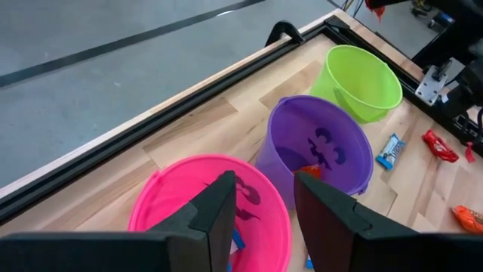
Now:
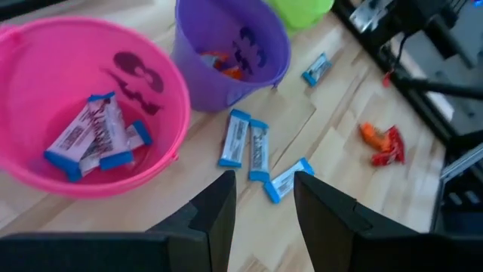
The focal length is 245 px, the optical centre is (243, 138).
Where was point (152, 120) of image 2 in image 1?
[245, 224]
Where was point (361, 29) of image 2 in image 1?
[429, 102]
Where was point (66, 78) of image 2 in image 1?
[179, 196]
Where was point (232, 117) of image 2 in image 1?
hidden
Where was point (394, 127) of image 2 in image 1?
out of view
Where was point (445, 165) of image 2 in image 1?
out of view
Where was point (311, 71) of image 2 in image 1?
[385, 154]
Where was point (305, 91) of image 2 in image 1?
[381, 175]
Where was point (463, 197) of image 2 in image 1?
out of view
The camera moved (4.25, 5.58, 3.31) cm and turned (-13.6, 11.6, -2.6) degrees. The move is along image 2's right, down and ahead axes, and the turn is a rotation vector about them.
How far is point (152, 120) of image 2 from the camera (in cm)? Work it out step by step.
In image 1: (245, 224)
Lens distortion: small
Without the rotation = (245, 224) rotated by (13.6, -11.6, 2.6) degrees = (193, 162)
Shift in y = 162 − 120 = 42 px
Pixels from centre = 162 − 138 = 24 px
Depth = (focal length × move down − pixels from centre × move ahead) / shift = (245 × 5.58 − 24 × 3.31) / 42 = (1367.1 − 79.44) / 42 = 1287.66 / 42 = 30.7 cm
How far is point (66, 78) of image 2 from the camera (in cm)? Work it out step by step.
In image 1: (179, 196)
Lens distortion: small
Without the rotation = (179, 196) rotated by (13.6, -11.6, 2.6) degrees = (123, 135)
Shift in x = 123 − 66 = 57 px
Pixels from centre = 123 − 243 = -120 px
Depth = (focal length × move right − pixels from centre × move ahead) / shift = (245 × 4.25 − (-120) × 3.31) / 57 = (1041.25 − (-397.2)) / 57 = 1438.45 / 57 = 25.2 cm
